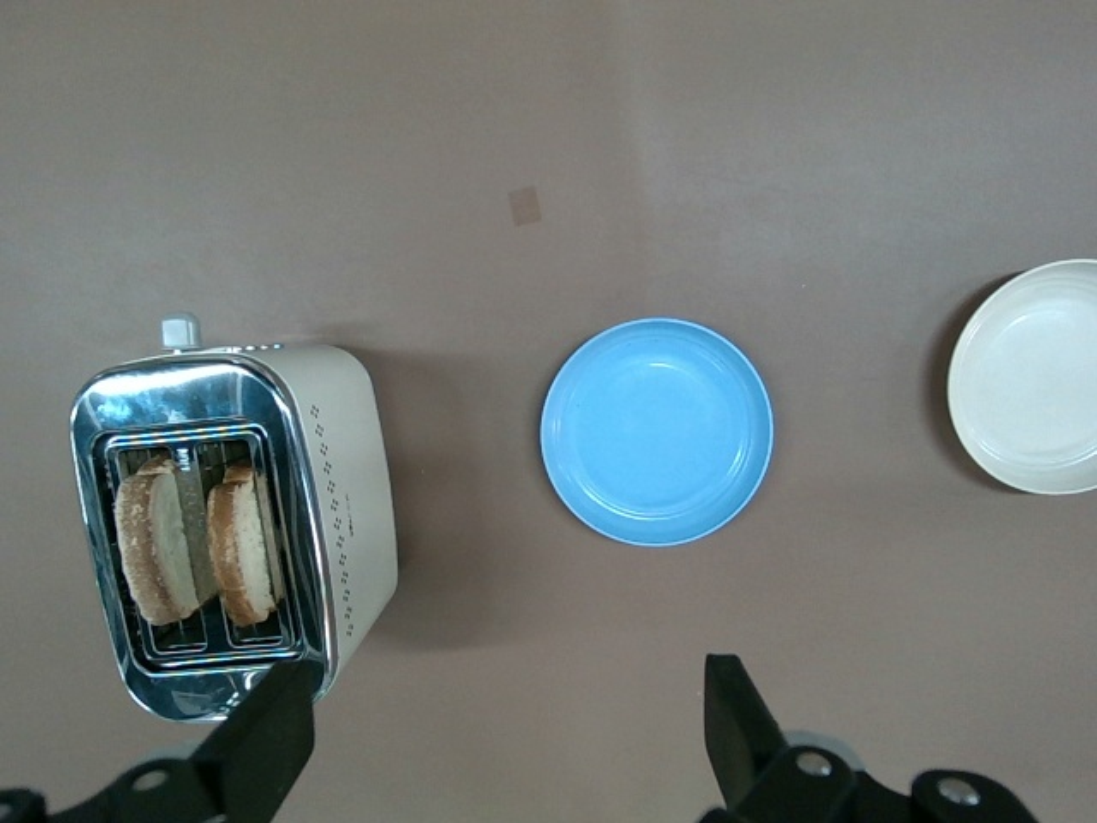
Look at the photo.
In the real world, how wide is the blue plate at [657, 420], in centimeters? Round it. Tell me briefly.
To fit around the blue plate at [657, 420], the fingers should spread 20 cm.
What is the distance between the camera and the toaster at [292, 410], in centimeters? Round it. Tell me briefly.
The estimated depth of the toaster at [292, 410] from the camera is 42 cm.
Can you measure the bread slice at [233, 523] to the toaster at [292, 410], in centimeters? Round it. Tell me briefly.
The 3D distance between the bread slice at [233, 523] and the toaster at [292, 410] comes to 8 cm.
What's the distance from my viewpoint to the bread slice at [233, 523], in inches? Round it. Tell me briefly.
The camera is separated from the bread slice at [233, 523] by 15 in.
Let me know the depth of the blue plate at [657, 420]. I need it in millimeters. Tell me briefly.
The blue plate at [657, 420] sits 585 mm from the camera.
